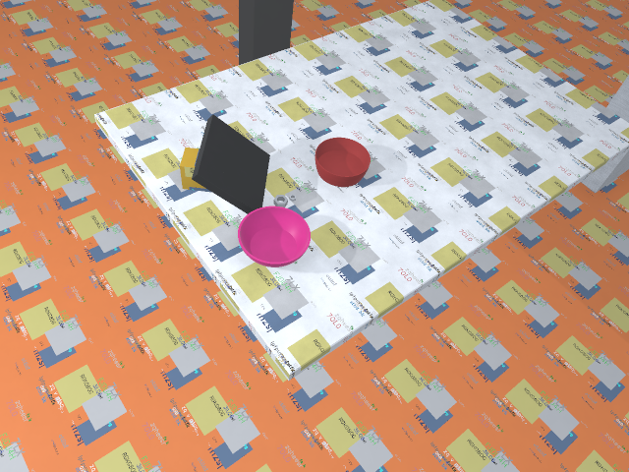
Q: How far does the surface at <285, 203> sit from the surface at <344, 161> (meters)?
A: 0.192 metres
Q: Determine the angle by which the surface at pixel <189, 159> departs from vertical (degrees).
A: 90 degrees
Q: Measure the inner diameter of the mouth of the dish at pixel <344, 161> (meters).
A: 0.120 metres
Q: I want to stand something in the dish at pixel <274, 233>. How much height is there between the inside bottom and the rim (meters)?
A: 0.039 metres
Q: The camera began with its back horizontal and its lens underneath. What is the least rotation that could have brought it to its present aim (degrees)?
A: 38 degrees
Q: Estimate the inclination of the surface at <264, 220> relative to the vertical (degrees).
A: 33 degrees
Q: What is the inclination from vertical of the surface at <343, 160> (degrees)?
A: 90 degrees
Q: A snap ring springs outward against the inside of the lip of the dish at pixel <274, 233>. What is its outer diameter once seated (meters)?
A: 0.131 metres
